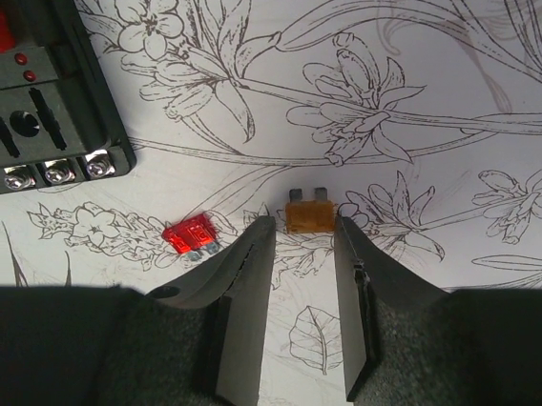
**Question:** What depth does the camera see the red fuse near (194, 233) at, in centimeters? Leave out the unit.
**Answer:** 15.0

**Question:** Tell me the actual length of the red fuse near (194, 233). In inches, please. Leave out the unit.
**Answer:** 0.7

